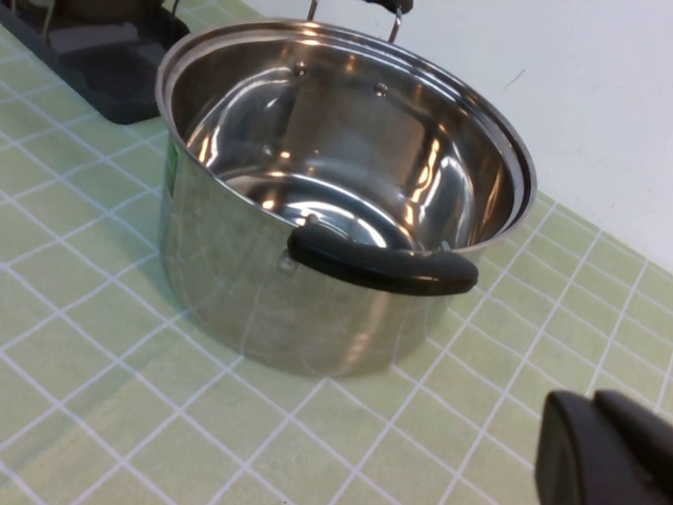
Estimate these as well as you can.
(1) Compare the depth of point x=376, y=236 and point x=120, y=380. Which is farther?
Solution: Point x=376, y=236
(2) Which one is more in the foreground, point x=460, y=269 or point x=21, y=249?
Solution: Point x=460, y=269
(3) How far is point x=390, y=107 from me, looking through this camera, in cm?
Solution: Around 48.8 cm
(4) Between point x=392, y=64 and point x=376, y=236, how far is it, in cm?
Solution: Around 13.2 cm
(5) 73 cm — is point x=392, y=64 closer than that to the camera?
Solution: Yes
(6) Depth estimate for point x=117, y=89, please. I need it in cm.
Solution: Around 53.8 cm
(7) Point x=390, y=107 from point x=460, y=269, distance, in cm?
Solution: Around 24.7 cm
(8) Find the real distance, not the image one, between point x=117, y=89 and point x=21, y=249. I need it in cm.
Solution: Around 19.3 cm
